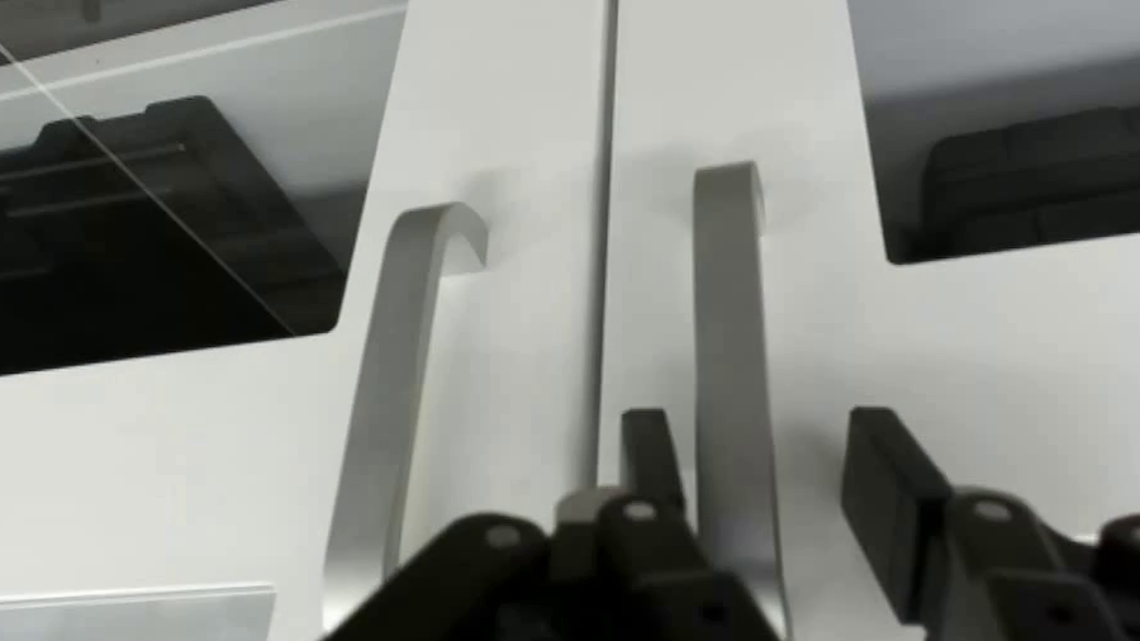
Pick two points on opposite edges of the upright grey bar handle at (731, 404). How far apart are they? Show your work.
True size ≈ 1.2 cm
Edge pixels: (696, 407), (769, 401)
Size in pixels = sqrt((769 - 696)^2 + (407 - 401)^2) = 73 px
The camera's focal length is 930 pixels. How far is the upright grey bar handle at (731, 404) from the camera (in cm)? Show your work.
Depth = focal length * true size / size in pixels = 930 * 1.2 / 73 = 15.3 cm
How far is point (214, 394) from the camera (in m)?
0.22
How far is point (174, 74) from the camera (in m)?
0.42
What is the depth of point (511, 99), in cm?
24.8
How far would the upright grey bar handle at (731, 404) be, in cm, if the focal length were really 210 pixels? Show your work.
Depth = focal length * true size / size in pixels = 210 * 1.2 / 73 = 3.5 cm
